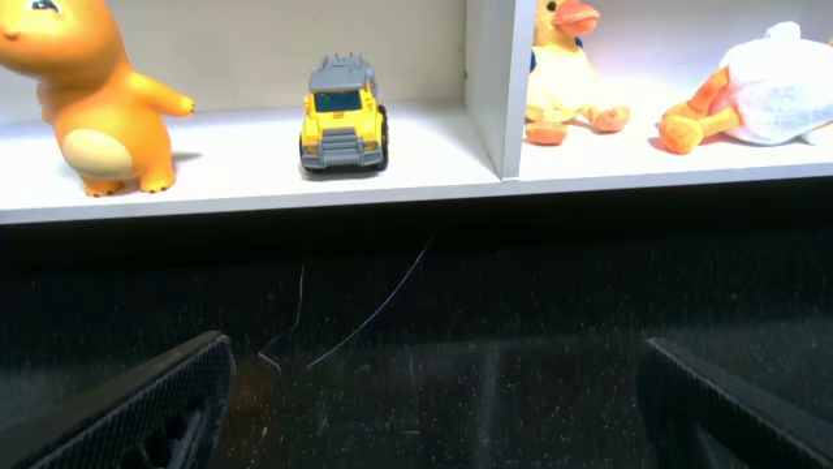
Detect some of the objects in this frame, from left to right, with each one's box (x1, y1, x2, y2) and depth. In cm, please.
1. orange dinosaur figurine: [0, 0, 194, 197]; 27.3 cm
2. yellow toy truck: [299, 53, 388, 173]; 28.3 cm
3. yellow duck plush toy: [526, 0, 630, 145]; 35.5 cm
4. white plush toy: [660, 22, 833, 154]; 29.3 cm

